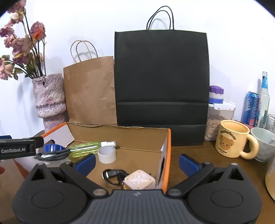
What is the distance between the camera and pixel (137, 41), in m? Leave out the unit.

0.280

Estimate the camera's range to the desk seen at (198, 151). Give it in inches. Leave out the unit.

12.6

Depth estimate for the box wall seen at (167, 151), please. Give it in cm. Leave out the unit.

21.2

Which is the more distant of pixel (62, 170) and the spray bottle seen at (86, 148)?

spray bottle seen at (86, 148)

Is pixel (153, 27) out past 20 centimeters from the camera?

Yes

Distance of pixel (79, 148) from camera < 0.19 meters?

No

